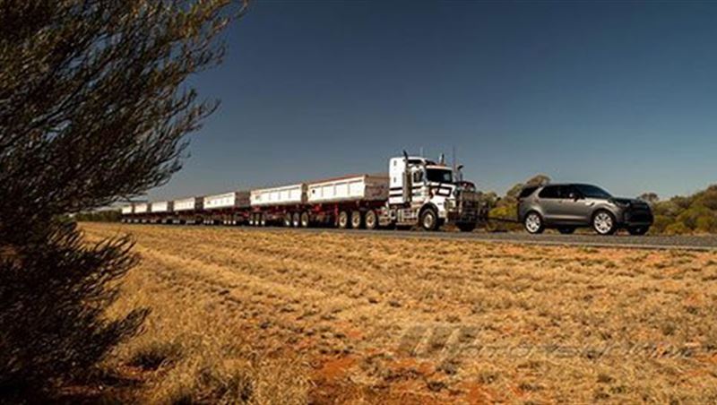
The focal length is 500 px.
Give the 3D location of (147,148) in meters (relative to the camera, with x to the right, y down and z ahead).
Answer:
(-1.91, -0.49, 4.54)

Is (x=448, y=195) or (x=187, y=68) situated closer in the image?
(x=187, y=68)

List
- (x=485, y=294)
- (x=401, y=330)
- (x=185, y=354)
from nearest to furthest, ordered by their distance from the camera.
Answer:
1. (x=185, y=354)
2. (x=401, y=330)
3. (x=485, y=294)

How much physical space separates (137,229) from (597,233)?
142 feet

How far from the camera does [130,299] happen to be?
9.84 meters

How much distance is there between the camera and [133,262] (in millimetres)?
5184

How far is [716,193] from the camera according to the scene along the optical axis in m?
29.4

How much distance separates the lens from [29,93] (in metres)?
3.94

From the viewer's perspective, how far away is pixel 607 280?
10242 millimetres

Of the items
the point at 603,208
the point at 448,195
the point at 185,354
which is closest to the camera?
the point at 185,354

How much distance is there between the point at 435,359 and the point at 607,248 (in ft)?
27.2

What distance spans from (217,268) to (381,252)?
557 cm

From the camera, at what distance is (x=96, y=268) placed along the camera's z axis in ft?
15.4

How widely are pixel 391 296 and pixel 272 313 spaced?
2.57 meters

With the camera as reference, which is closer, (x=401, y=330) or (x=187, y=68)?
(x=187, y=68)

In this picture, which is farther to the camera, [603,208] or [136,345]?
[603,208]

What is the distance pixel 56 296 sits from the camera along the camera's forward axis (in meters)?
4.49

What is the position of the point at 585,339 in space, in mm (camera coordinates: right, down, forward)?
(3228, 1942, 7145)

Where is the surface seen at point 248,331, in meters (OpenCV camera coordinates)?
(-1.94, 2.29, 8.89)

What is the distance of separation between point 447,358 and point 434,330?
141 centimetres

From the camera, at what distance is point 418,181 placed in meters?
25.3

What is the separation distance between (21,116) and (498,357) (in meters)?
5.91

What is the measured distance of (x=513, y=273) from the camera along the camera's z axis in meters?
11.8
